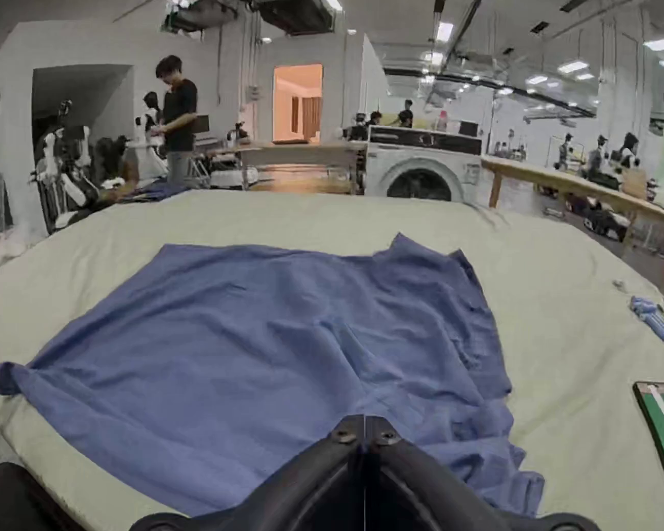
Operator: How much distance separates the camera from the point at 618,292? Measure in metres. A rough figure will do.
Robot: 0.43m
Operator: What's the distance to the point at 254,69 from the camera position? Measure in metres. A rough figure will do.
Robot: 5.41m
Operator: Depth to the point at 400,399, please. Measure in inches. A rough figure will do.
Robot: 10in
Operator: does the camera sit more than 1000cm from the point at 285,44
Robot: nope
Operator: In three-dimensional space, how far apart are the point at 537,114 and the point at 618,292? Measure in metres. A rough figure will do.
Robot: 7.88m
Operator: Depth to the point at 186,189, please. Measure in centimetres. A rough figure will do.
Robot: 123cm
